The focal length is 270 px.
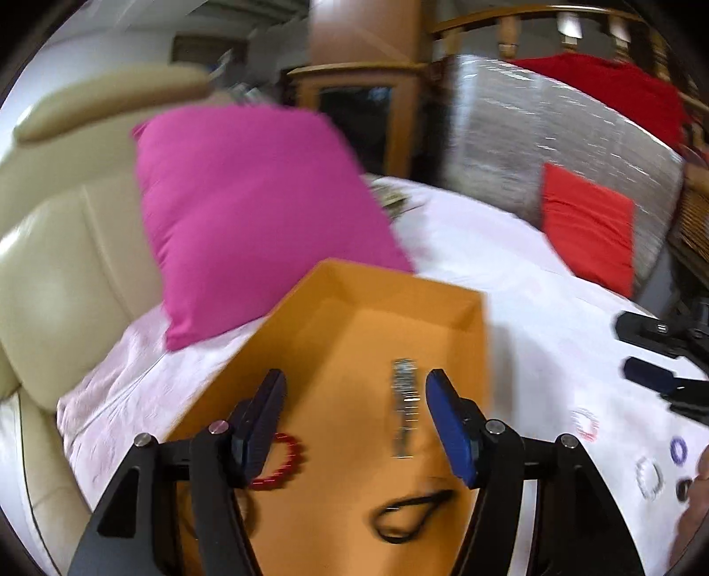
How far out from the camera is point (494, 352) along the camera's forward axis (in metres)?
0.293

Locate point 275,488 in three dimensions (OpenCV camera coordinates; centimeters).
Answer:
(-5.9, 13.9, 16.5)

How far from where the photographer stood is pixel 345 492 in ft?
0.548

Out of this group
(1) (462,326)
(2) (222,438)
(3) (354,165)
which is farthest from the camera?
(3) (354,165)

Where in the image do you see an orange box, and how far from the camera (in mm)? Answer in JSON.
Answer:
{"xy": [399, 306], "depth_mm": 330}

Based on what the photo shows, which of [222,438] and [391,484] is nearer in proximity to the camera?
[222,438]

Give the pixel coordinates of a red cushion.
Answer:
(585, 222)

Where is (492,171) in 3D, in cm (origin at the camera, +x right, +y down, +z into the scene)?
(50.8, -48.3, 81.3)

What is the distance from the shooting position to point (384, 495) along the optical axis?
0.165 metres

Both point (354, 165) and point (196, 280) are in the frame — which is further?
point (354, 165)

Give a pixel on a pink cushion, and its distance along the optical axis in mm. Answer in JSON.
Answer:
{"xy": [248, 213], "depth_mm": 275}

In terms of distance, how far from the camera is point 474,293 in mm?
282

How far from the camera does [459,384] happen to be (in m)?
0.250

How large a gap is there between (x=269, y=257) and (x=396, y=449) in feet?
0.760

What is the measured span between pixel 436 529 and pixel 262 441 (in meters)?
0.157

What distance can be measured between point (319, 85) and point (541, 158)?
0.800 m

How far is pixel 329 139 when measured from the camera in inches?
15.66

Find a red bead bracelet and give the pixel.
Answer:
(284, 461)

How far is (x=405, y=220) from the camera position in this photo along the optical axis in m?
0.536

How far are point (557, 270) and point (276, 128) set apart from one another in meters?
0.579

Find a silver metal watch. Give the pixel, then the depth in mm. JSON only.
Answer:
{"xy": [404, 408], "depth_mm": 222}

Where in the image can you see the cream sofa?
(53, 248)

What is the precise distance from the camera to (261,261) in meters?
0.284
